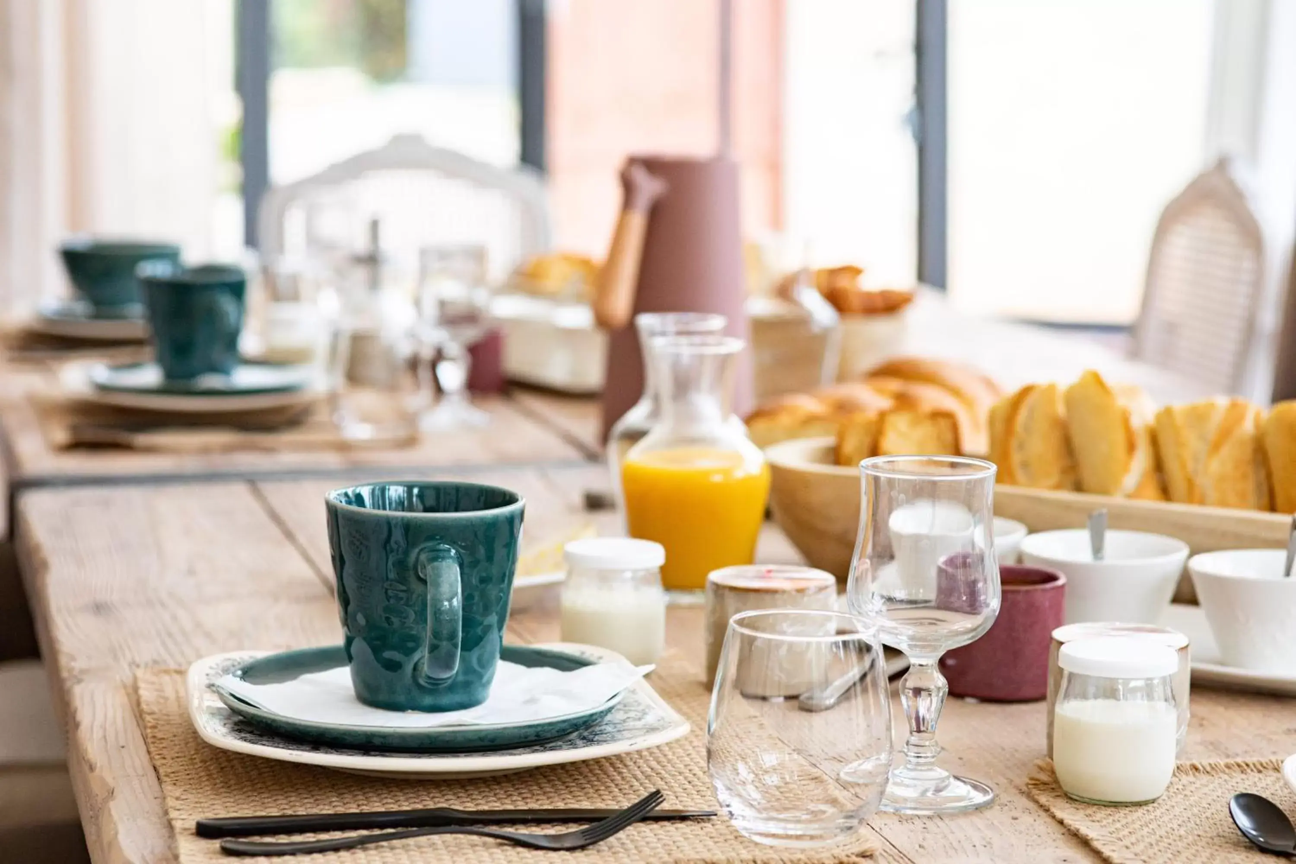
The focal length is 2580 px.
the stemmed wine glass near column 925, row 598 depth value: 111.9 cm
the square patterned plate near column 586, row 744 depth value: 111.7 cm
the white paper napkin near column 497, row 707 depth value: 114.8 cm
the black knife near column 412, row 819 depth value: 105.7 cm
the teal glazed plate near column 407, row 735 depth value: 109.7 cm
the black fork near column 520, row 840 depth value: 104.5 cm
